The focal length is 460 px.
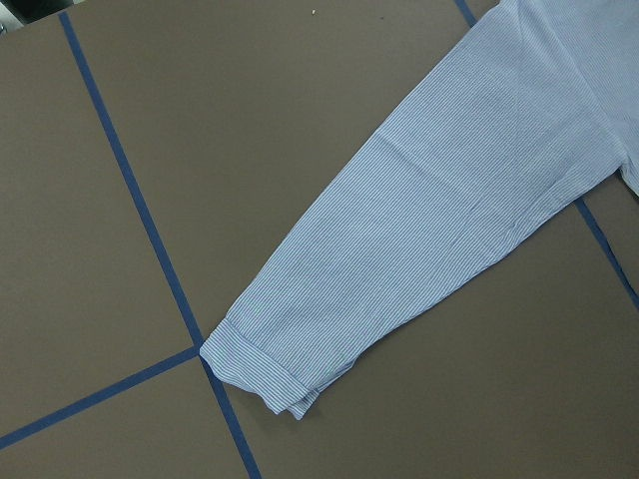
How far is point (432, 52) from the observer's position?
0.50 metres

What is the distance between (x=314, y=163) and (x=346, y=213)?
62mm

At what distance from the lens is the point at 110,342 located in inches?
17.45

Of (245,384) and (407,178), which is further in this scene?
(407,178)

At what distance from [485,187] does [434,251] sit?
8.6cm

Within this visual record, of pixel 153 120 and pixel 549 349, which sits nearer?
pixel 549 349

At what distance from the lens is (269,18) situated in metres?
0.51

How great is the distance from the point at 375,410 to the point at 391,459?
4.5 centimetres

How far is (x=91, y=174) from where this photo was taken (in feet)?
1.55

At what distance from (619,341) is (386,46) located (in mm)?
378

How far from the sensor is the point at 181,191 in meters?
0.47

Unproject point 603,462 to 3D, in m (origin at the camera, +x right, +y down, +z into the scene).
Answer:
(0.261, 0.203, 0.425)

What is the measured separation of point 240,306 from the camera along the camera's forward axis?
44.8 centimetres

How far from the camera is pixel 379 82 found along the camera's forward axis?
1.611 ft

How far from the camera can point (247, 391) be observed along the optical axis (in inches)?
17.16

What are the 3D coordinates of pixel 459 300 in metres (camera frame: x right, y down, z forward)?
(0.136, 0.057, 0.451)

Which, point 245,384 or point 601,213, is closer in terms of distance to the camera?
point 245,384

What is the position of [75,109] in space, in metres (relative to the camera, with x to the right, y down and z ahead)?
(-0.256, -0.140, 0.486)

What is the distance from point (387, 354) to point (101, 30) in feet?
1.50

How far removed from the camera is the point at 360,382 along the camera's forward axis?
1.438ft

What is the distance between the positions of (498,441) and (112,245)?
41.3 cm
